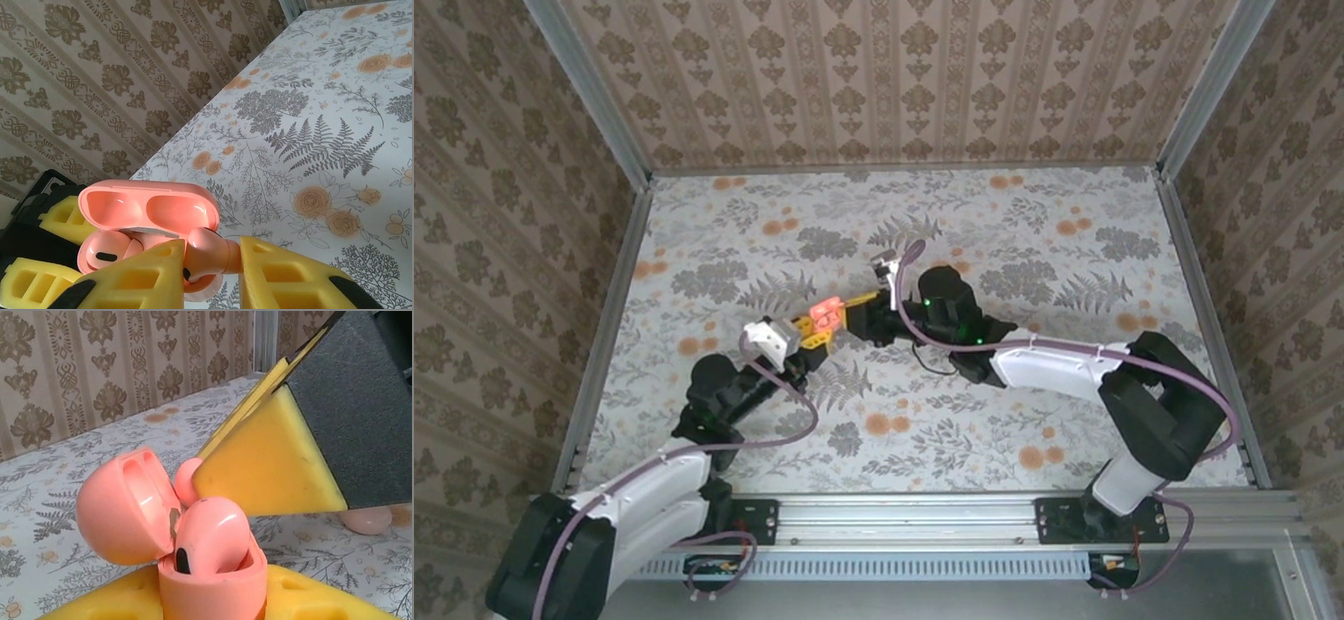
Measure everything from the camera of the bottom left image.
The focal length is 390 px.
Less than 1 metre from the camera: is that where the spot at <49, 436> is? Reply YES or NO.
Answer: YES
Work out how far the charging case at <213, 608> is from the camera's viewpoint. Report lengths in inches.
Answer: Approx. 2.6 inches
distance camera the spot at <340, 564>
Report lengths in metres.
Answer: Approx. 0.353 metres
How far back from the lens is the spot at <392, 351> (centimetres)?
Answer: Approx. 10.9 centimetres
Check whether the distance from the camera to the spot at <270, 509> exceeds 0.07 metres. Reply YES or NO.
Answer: YES
